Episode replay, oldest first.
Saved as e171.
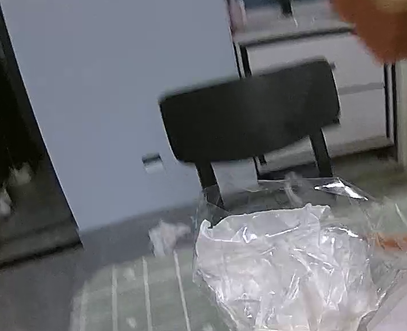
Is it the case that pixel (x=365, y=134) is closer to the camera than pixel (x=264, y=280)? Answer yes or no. No.
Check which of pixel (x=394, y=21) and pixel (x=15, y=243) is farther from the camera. Pixel (x=15, y=243) is farther.
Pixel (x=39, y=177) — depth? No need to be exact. It's about 3.1 metres away.
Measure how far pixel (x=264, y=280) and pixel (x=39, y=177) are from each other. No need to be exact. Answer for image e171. Around 3.2 metres, point to point.
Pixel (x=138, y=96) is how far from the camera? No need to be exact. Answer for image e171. I'd estimate 1.8 metres.
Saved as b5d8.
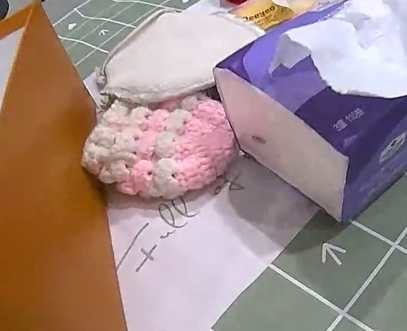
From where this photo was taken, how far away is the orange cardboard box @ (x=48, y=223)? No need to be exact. 0.2 metres or so.
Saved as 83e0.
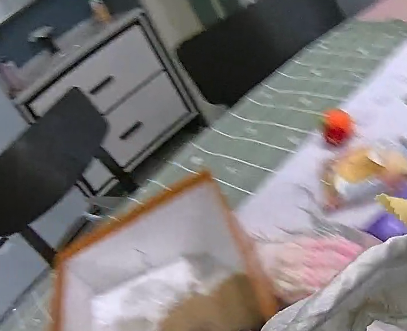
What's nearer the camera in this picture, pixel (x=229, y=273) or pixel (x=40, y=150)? Pixel (x=229, y=273) is closer to the camera.
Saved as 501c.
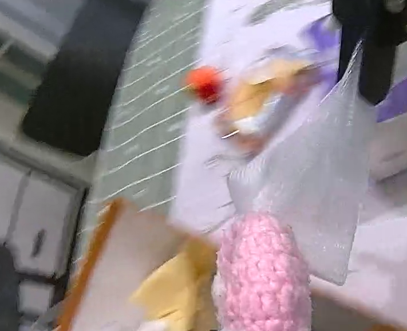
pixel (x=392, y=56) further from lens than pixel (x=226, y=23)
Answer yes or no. No.
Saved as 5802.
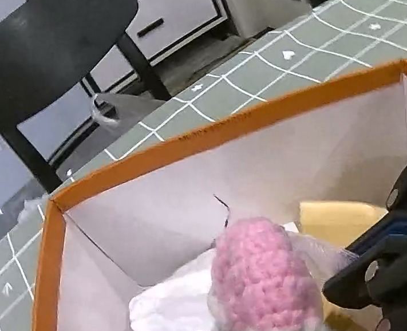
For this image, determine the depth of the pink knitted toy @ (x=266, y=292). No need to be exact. About 0.1 metres.
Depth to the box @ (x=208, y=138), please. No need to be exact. That's 0.2 metres.
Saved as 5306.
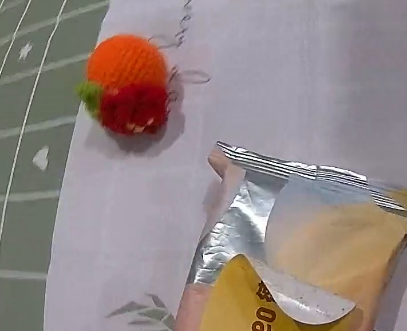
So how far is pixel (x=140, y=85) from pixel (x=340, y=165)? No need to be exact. Looks like 0.1 metres.
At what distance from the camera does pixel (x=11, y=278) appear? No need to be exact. The camera is 0.2 metres from pixel (x=11, y=278).
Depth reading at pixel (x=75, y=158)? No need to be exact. Its depth is about 0.2 metres.
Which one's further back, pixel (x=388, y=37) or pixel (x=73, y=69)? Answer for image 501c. I think pixel (x=73, y=69).
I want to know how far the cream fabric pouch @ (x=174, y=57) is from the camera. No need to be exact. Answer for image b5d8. That's 0.3 metres.
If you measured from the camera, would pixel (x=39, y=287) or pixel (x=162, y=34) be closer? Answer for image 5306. That would be pixel (x=39, y=287).
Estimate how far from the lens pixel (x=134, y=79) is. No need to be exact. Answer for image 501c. 0.7 metres, roughly.
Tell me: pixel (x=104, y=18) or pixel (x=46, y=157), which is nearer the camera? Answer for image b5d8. Going with pixel (x=46, y=157).
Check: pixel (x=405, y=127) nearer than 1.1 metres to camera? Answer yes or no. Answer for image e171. No.
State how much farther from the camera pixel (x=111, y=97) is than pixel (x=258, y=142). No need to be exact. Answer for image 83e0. By about 1.4 metres.
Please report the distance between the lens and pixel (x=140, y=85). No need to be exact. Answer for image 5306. The depth is 0.2 metres.
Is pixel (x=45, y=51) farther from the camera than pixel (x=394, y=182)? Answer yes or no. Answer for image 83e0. Yes.
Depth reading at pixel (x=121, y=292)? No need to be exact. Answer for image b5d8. I'd say 0.2 metres.
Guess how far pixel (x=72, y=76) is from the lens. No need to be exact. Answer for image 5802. 0.8 metres from the camera.
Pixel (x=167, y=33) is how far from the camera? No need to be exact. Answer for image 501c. About 0.7 metres.
